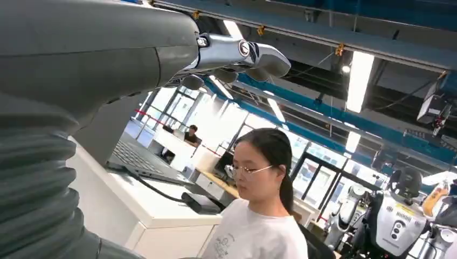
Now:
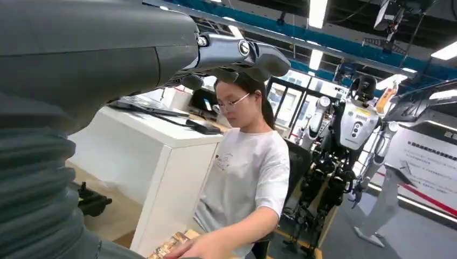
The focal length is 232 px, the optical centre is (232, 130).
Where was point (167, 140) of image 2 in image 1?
[143, 217]
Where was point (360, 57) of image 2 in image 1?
[403, 146]
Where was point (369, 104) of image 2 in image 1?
[414, 202]
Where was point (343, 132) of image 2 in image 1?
[380, 230]
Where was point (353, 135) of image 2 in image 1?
[393, 236]
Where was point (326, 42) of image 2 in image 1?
[364, 126]
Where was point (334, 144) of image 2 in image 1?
[369, 242]
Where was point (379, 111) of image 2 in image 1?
[426, 213]
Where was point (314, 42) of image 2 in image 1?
[352, 125]
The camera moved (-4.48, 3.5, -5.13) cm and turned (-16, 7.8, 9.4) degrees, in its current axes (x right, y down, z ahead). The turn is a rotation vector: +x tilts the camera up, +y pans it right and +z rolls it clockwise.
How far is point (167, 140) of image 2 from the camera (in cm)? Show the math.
Match in image 1: (143, 217)
Lens distortion: small
With the camera's turn undone = (143, 217) rotated by (16, -7.8, -9.4) degrees = (123, 167)
Disparity in x = 123 − 167 = -44 px
Pixels from centre = 123 − 232 = -109 px
Depth = (focal length × move right − pixels from centre × move ahead) / disparity = (232 × (-4.48) − (-109) × (-5.13)) / (-44) = (-1039.36 − 559.17) / (-44) = -1598.53 / (-44) = 36.3 cm
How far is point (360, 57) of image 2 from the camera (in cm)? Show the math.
Match in image 1: (403, 146)
Lens distortion: small
With the camera's turn undone = (403, 146) rotated by (16, -7.8, -9.4) degrees = (358, 57)
Disparity in x = 358 − 360 = -2 px, too small to triangulate
Depth by eye ≈ 303.5 cm
